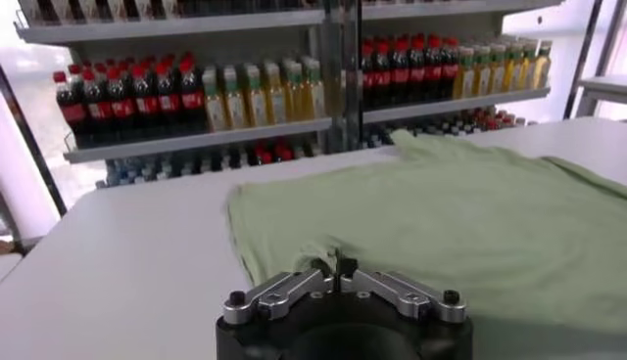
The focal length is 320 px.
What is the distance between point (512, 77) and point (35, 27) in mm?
1653

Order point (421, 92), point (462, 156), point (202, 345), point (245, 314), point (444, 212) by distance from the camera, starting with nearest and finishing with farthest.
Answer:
point (245, 314) → point (202, 345) → point (444, 212) → point (462, 156) → point (421, 92)

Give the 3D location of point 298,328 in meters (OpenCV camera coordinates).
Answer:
(-0.009, 0.069, 0.153)

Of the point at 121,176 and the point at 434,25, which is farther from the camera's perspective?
the point at 434,25

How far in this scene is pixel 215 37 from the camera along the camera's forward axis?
127.7 cm

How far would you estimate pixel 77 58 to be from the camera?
1.21m

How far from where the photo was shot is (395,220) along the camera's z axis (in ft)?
1.51

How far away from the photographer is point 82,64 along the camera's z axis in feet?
3.94

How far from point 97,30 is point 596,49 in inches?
113.70

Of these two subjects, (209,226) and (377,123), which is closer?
(209,226)

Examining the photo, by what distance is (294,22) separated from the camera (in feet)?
3.40

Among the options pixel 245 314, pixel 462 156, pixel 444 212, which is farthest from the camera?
pixel 462 156

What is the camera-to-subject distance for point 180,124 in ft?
3.60

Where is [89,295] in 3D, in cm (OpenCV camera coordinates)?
(-25.6, 12.8, 36.0)

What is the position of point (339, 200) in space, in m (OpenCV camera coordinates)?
(0.037, 0.027, 0.520)

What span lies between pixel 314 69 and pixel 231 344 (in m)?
1.09

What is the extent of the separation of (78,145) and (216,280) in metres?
0.96

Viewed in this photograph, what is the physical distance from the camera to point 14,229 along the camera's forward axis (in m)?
1.67

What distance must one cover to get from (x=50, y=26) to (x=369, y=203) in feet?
3.38

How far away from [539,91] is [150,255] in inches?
62.05

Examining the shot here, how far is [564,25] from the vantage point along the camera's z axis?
1828 millimetres

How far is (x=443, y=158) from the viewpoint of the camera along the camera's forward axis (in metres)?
0.64

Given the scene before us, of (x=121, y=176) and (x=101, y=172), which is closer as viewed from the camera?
(x=121, y=176)
